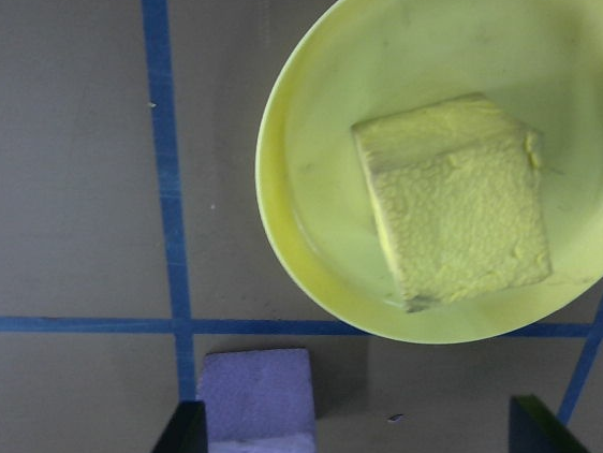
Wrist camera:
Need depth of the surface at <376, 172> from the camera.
18.2 cm.
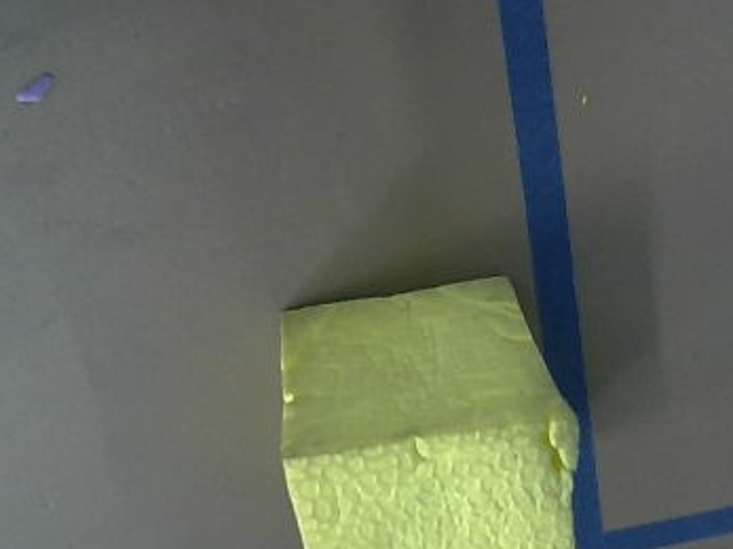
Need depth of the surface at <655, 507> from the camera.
29.3 cm.
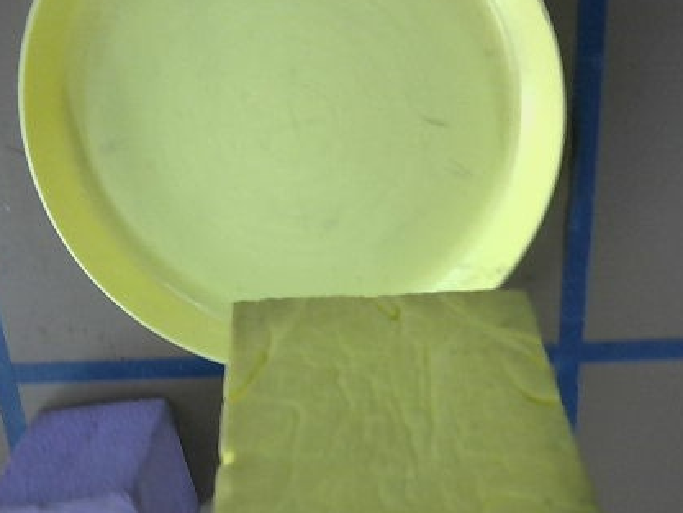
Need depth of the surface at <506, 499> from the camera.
11.6 cm.
